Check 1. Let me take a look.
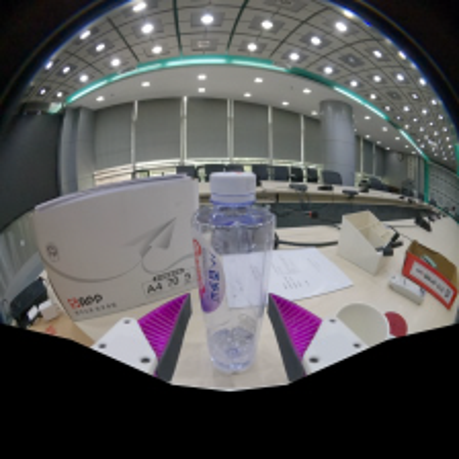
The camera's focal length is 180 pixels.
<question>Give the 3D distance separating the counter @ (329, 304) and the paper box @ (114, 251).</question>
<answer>1.3 feet</answer>
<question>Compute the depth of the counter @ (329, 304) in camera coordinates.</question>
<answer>1.0 feet</answer>
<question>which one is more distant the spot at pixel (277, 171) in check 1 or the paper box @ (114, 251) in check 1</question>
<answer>the spot at pixel (277, 171) in check 1</answer>
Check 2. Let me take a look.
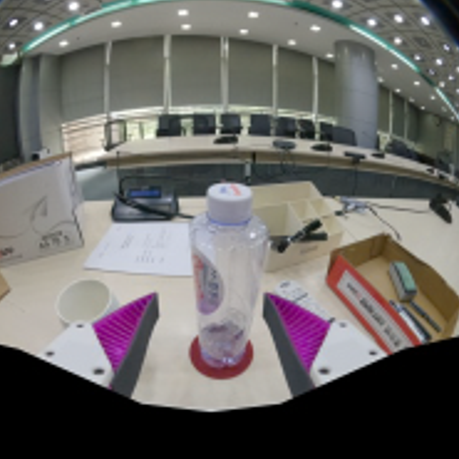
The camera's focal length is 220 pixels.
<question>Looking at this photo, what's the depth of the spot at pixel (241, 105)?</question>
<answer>15.2 feet</answer>
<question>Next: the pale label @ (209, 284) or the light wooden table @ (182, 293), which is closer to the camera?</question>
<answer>the pale label</answer>
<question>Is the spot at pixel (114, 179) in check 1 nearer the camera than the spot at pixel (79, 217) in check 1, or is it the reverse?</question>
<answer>the spot at pixel (79, 217) in check 1</answer>
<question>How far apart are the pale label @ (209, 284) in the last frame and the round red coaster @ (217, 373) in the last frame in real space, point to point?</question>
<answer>0.6 feet</answer>
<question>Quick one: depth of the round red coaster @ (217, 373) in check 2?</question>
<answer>0.8 feet</answer>
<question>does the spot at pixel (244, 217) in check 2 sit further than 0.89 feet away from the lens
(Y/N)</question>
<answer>N</answer>
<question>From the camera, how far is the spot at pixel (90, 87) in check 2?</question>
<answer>10.7 feet</answer>
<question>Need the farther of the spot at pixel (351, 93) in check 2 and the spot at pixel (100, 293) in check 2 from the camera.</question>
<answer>the spot at pixel (351, 93) in check 2</answer>
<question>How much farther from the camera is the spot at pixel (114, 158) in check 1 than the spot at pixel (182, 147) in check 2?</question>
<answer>6.9 feet</answer>
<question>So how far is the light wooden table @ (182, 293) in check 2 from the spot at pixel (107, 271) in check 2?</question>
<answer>0.6 feet</answer>
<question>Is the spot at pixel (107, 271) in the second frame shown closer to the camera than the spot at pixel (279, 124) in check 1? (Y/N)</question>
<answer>Y</answer>
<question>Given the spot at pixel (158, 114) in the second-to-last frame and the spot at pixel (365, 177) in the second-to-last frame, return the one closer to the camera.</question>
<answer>the spot at pixel (158, 114) in the second-to-last frame</answer>
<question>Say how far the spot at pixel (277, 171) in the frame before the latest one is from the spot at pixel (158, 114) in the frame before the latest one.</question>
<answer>12.4 feet</answer>
